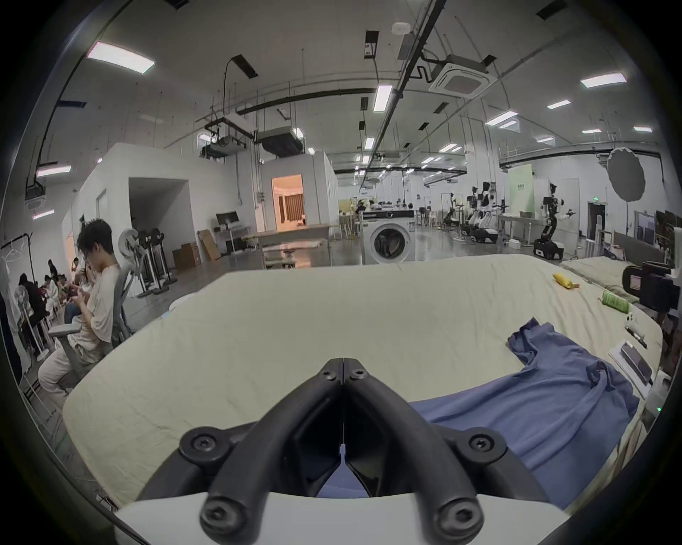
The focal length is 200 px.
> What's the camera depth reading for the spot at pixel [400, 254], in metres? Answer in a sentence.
The camera is 2.21 meters from the spot at pixel [400, 254].
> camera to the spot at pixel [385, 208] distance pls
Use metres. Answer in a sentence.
I'd say 2.18 meters.
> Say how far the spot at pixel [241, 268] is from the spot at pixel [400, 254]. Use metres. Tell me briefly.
Just about 3.03 meters.
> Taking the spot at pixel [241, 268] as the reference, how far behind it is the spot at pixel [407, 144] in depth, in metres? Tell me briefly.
By about 4.11 meters.
